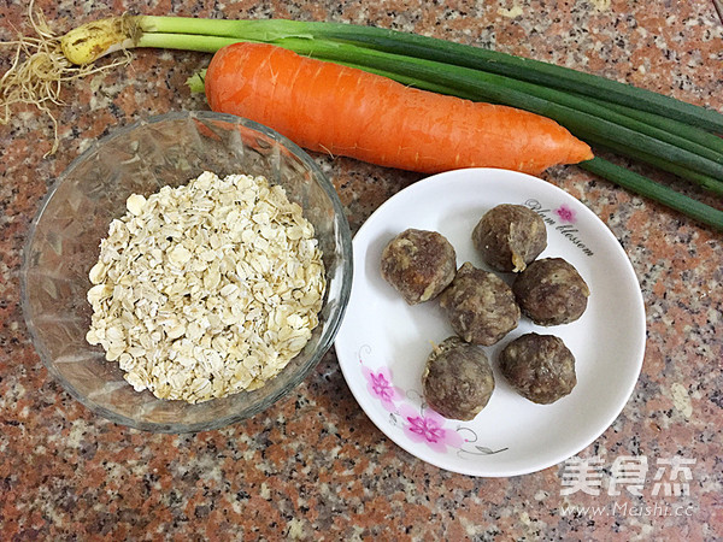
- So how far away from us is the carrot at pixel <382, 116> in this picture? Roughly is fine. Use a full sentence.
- In this image, the depth of the carrot at pixel <382, 116> is roughly 47 cm.
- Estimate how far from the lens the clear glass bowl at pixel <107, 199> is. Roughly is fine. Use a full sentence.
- The estimated depth of the clear glass bowl at pixel <107, 199> from the camera is 44 cm.
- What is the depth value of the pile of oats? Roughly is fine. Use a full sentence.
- Measured from the camera, the pile of oats is 42 cm away.
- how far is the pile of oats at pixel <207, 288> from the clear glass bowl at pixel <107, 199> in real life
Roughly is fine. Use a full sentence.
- Measured point to point, the clear glass bowl at pixel <107, 199> and the pile of oats at pixel <207, 288> are 7 cm apart.
